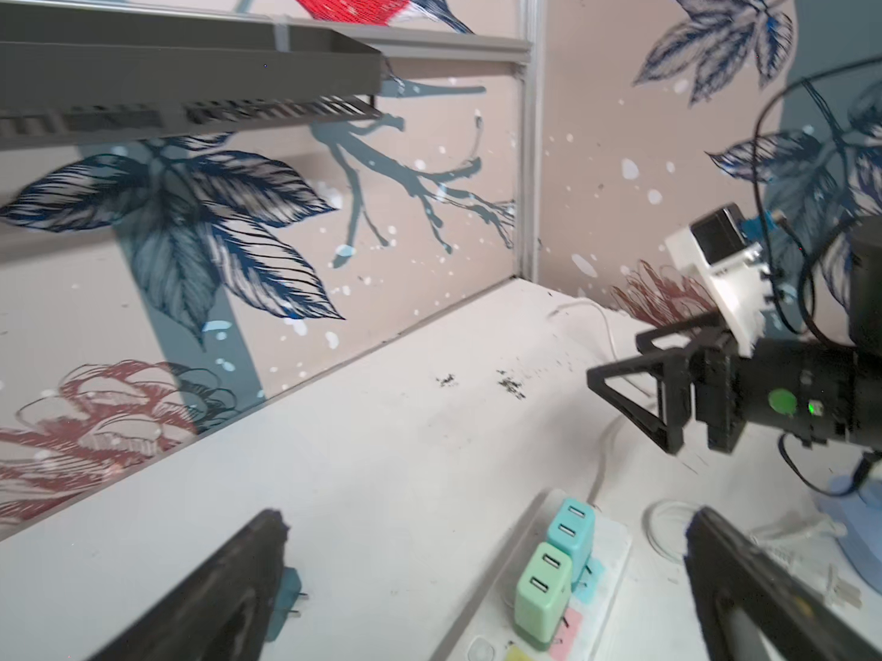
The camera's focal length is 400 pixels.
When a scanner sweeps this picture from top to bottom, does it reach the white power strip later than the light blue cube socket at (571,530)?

yes

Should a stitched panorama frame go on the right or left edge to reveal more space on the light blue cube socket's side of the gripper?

right

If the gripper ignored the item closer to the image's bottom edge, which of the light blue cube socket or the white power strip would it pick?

the light blue cube socket

